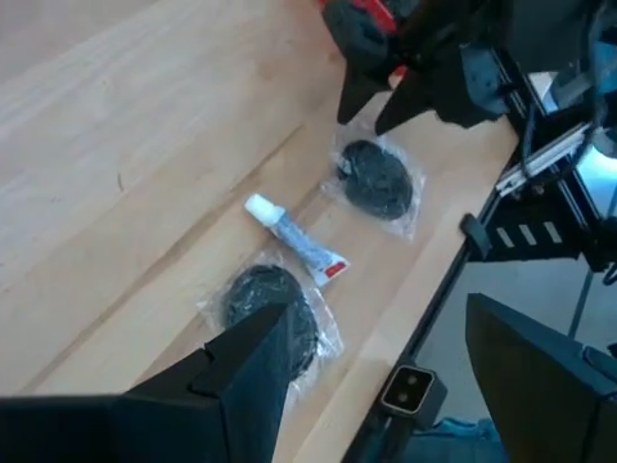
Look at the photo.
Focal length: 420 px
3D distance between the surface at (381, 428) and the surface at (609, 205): 358 centimeters.
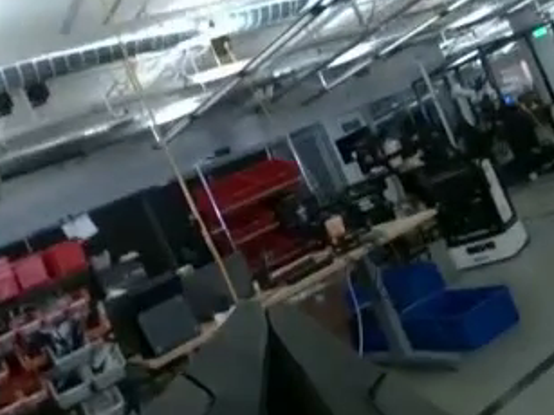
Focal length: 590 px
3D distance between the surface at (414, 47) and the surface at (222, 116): 175 centimeters.
